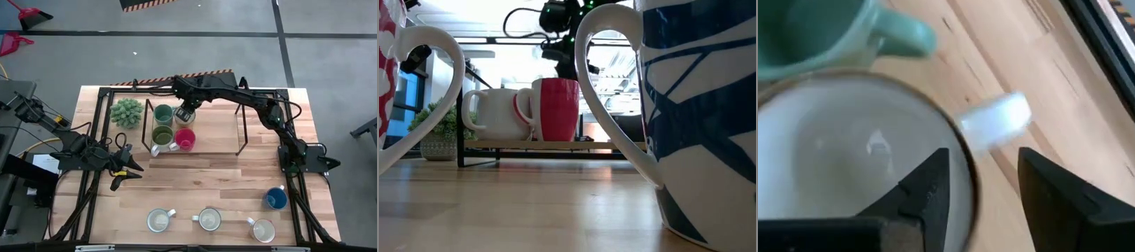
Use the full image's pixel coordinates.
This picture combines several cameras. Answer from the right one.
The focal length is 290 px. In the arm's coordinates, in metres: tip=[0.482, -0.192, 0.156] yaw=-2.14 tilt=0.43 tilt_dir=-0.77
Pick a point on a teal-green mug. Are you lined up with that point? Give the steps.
Teal-green mug: at (776, 4)
Spot straight below the gripper: (954, 142)
Offset right in the image ≈ -0.116 m
Offset up in the image ≈ 0.087 m
Image right, in the arm's axes = (cos(yaw), sin(yaw)) = (cos(-2.14), sin(-2.14)) = (-0.539, -0.842)
Image up, in the arm's axes = (-sin(yaw), cos(yaw)) = (0.842, -0.539)
Move = offset right × image right + offset up × image up = -0.116 × (-0.539, -0.842) + 0.087 × (0.842, -0.539) = (0.136, 0.051) m
Target = tip + move = (0.482, -0.192) + (0.136, 0.051) = (0.618, -0.141) m
Length of the move = √(0.136² + 0.051²) = 0.145 m
Lined up (within 0.02 m)? 0.145 ≥ 0.02, so no
